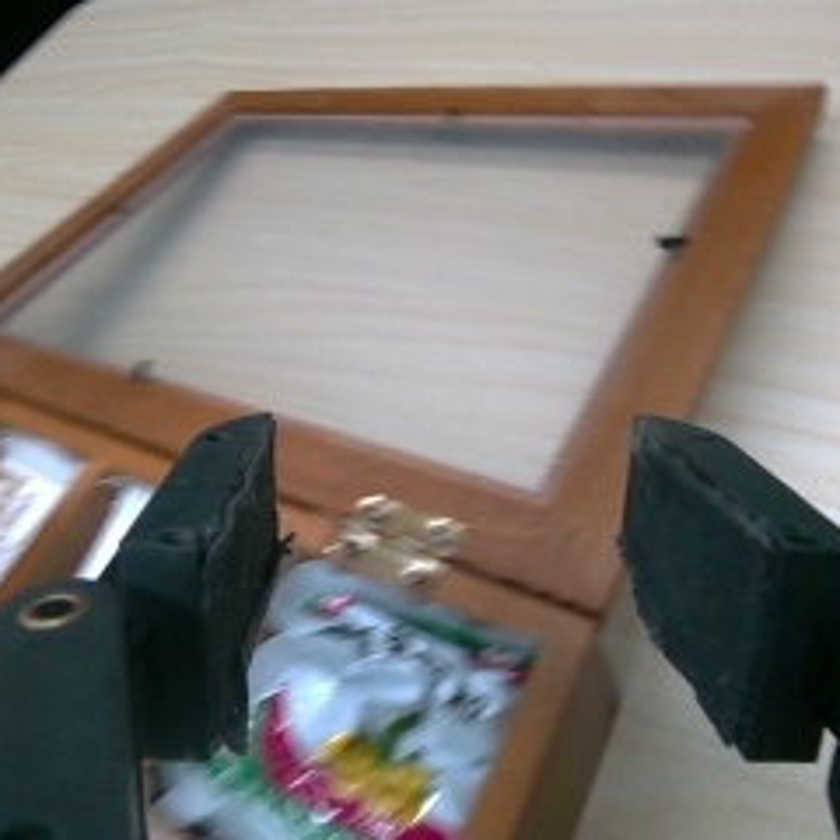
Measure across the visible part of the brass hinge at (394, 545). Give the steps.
True span: about 1.5 cm
Edges: (383, 580), (406, 510)
Span in pixels = sqrt((406 - 383)^2 + (580 - 510)^2) = 74 px
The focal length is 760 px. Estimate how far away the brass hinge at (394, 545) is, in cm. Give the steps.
Depth = focal length * true span / span in pixels = 760 * 1.5 / 74 = 15.4 cm
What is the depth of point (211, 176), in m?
0.35
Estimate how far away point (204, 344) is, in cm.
28.5
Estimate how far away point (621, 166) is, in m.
0.26
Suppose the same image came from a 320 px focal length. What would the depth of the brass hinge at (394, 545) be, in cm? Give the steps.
Depth = focal length * true span / span in pixels = 320 * 1.5 / 74 = 6.5 cm
